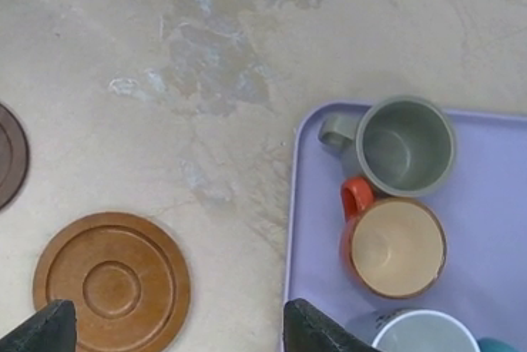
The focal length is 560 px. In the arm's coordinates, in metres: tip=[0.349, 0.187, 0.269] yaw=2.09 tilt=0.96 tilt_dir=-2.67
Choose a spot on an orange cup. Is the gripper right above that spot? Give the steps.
Orange cup: at (393, 238)
Spot straight below the gripper: (160, 294)
Offset right in the image ≈ 0.148 m
Offset up in the image ≈ 0.035 m
Image right, in the arm's axes = (cos(yaw), sin(yaw)) = (cos(2.09), sin(2.09)) = (-0.496, 0.868)
Image up, in the arm's axes = (-sin(yaw), cos(yaw)) = (-0.868, -0.496)
Move = offset right · image right + offset up · image up = 0.148 · (-0.496, 0.868) + 0.035 · (-0.868, -0.496) = (-0.104, 0.111) m
Goal = tip + move = (0.349, 0.187) + (-0.104, 0.111) = (0.245, 0.298) m
Distance to move = √((-0.104)² + 0.111²) = 0.152 m
Lined up (within 0.02 m)? 0.152 ≥ 0.02, so no
